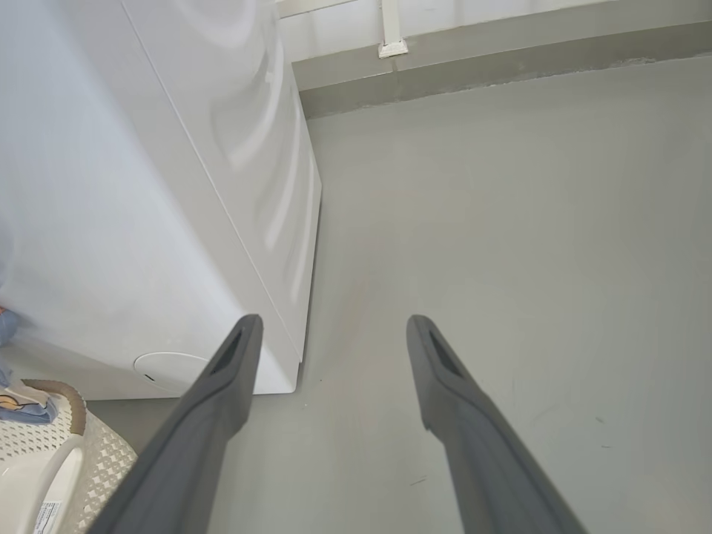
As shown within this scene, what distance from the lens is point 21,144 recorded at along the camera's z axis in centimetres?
16.7

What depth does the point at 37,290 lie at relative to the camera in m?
0.264

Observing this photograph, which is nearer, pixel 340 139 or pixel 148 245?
pixel 148 245

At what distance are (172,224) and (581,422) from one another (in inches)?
15.63

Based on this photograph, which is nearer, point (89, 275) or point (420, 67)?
point (89, 275)

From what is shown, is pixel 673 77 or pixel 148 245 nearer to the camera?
pixel 148 245

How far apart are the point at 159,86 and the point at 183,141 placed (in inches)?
1.31

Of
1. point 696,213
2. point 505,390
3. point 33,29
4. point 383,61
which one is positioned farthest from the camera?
point 383,61

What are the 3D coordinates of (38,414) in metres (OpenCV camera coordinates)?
(-0.323, 0.151, 0.335)

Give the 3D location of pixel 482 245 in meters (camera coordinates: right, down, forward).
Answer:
(0.176, -0.030, 0.533)

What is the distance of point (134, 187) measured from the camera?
18.9 cm

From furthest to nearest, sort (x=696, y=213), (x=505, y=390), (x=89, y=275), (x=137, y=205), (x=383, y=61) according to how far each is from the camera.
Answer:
(x=383, y=61) → (x=696, y=213) → (x=505, y=390) → (x=89, y=275) → (x=137, y=205)

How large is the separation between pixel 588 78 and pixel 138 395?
996 millimetres

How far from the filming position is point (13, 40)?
13.1cm

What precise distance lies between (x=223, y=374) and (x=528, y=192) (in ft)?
1.988

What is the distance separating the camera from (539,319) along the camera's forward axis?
44.3 centimetres

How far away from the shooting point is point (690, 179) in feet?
1.809

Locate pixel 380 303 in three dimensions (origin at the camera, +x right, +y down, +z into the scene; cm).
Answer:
(3.1, 4.9, 49.4)

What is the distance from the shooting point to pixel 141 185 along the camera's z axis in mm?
189

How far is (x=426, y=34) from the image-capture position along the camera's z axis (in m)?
0.909

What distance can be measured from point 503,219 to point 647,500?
36.3 cm

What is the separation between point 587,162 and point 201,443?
70.4cm

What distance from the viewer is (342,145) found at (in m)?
0.779
